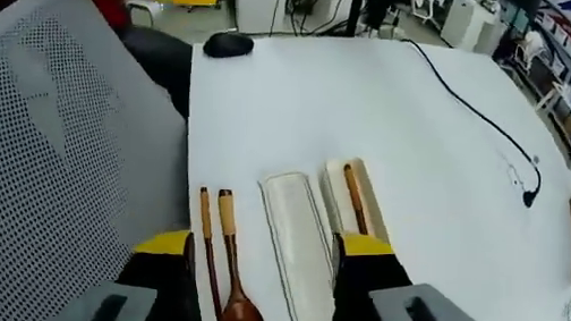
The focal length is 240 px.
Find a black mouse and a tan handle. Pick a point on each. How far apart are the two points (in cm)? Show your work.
Black mouse: at (224, 44), depth ~ 44.4 cm
Tan handle: at (224, 196), depth ~ 25.8 cm
Offset in the image plane ~ 24.0 cm
Depth offset = 44.4 - 25.8 = 18.6 cm
Distance = sqrt(offset in the image plane**2 + depth offset**2) = sqrt(24.0**2 + 18.6**2) = 30.4 cm
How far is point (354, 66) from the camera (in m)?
0.46
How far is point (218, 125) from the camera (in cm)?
33.7
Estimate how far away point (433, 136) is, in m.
0.34
